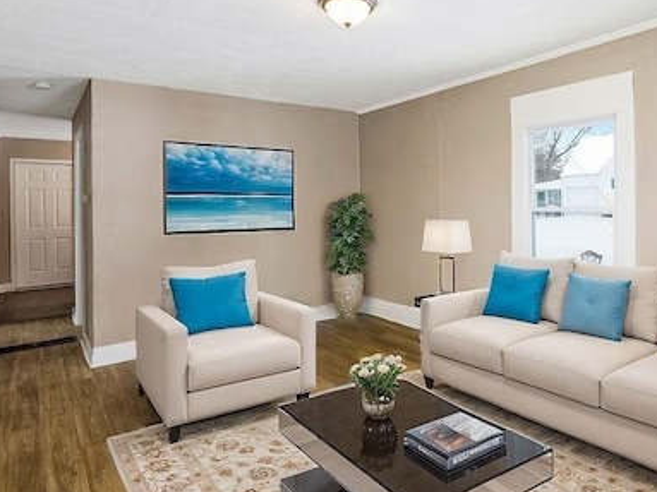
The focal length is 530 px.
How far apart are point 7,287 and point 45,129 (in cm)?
255

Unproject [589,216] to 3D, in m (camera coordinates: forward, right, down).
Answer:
(3.86, 2.03, -0.23)

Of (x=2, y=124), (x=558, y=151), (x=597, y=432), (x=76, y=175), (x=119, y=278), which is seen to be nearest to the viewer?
(x=597, y=432)

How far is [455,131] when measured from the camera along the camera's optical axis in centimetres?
488

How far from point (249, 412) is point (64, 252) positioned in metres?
6.62

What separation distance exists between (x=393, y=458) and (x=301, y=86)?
3.88m

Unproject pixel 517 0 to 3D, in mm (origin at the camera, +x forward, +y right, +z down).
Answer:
(2846, 1099, -1429)

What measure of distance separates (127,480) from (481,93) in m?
3.86

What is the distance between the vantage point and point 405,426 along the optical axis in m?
2.25

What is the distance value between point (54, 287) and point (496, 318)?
301 inches

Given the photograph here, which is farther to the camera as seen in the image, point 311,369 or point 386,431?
point 311,369

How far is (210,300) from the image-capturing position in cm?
371

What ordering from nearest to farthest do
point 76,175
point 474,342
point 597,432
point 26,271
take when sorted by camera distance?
point 597,432 < point 474,342 < point 76,175 < point 26,271

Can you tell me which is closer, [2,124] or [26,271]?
[2,124]

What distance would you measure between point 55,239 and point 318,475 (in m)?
7.81

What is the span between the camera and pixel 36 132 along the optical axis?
818 cm

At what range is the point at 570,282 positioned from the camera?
10.9 feet

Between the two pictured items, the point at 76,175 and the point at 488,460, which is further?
the point at 76,175

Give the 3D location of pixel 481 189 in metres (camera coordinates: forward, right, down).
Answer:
(4.63, 1.40, -0.52)

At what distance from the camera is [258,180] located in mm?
5659

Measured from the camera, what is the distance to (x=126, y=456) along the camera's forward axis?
308 centimetres

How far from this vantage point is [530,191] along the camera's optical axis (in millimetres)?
4240

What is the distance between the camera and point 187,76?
186 inches
